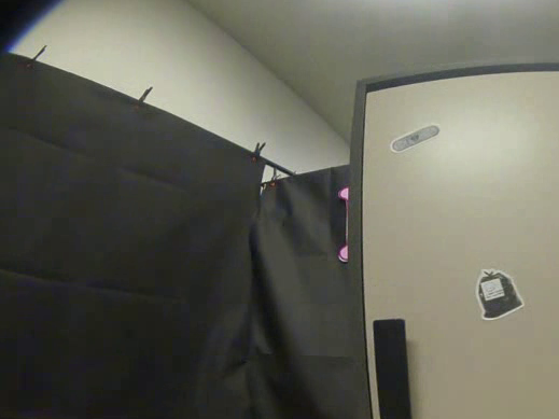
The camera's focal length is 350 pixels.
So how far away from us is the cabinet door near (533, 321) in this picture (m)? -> ~0.224 meters.
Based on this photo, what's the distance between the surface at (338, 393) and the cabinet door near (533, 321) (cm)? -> ~90.6 centimeters.
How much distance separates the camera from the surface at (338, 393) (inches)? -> ~37.4 inches.
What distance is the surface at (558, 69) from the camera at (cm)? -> ~31.0 centimeters.
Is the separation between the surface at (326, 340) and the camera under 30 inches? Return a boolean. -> False
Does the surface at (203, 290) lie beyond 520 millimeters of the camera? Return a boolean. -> True
